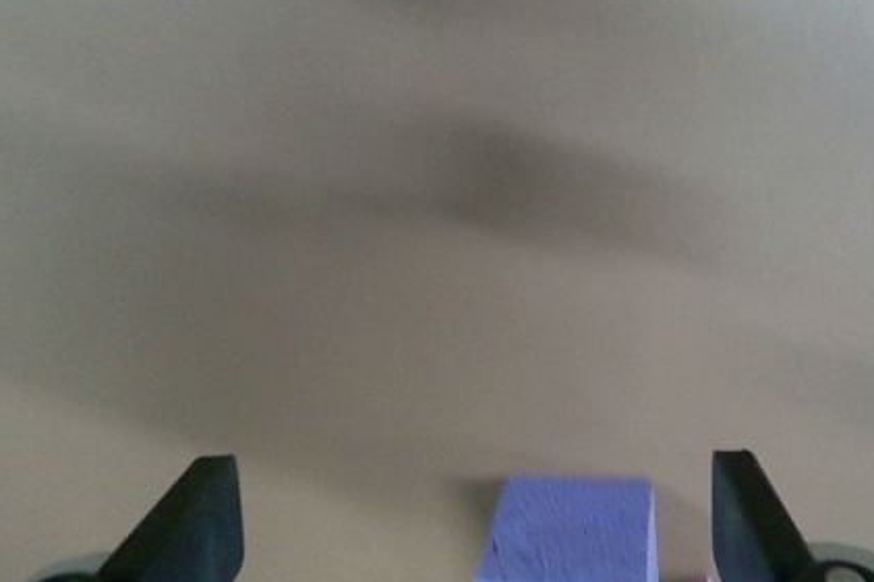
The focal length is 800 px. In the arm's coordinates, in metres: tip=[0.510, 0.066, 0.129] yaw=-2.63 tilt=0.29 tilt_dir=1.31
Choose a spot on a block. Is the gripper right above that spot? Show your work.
Block: pixel (570, 572)
Where the gripper would land: (573, 223)
Gap right in the image ≈ 0.008 m
Gap up in the image ≈ -0.109 m
Image right, in the arm's axes = (cos(yaw), sin(yaw)) = (cos(-2.63), sin(-2.63)) = (-0.872, -0.490)
Image up, in the arm's axes = (-sin(yaw), cos(yaw)) = (0.490, -0.872)
Move = gap right × image right + gap up × image up = 0.008 × (-0.872, -0.490) + (-0.109) × (0.490, -0.872) = (-0.060, 0.091) m
New position = tip + move = (0.510, 0.066) + (-0.060, 0.091) = (0.450, 0.157) m
Distance to move = √((-0.060)² + 0.091²) = 0.109 m
Lined up (within 0.02 m)? 0.109 ≥ 0.02, so no
